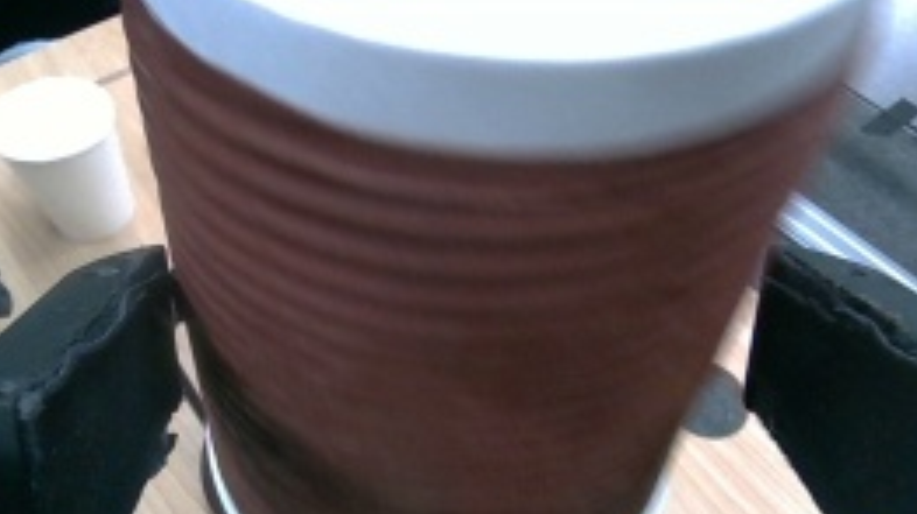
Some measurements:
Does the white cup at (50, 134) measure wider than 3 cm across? Yes
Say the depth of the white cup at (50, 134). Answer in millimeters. 459 mm
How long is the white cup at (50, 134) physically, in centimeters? 10.9 cm
